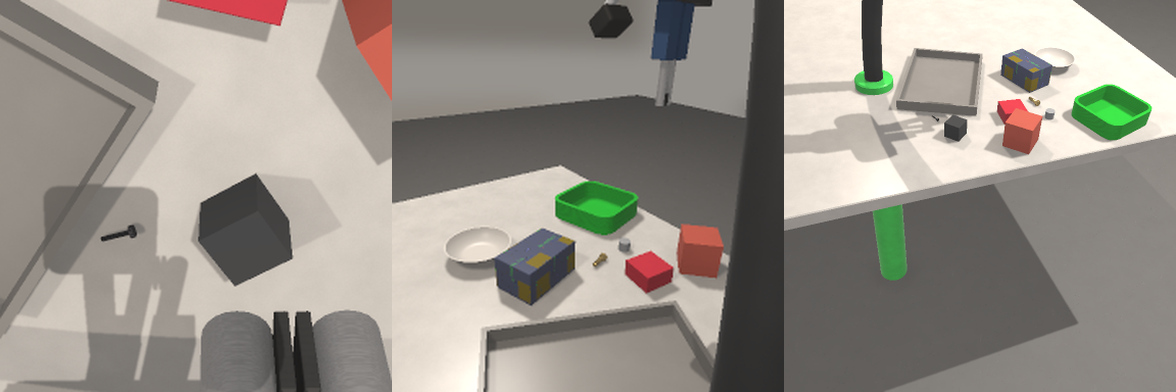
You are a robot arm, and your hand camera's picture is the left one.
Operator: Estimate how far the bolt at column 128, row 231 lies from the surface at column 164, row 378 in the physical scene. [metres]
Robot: Approximately 0.12 m.
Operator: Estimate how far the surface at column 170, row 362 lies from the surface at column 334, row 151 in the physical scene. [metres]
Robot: Approximately 0.18 m.
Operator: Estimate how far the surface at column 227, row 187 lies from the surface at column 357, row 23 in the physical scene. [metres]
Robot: Approximately 0.12 m.
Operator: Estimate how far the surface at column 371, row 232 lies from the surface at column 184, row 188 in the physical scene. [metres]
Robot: Approximately 0.11 m.
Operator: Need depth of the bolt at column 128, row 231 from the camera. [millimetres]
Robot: Approximately 429 mm.
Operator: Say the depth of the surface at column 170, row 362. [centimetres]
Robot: Approximately 49 cm.
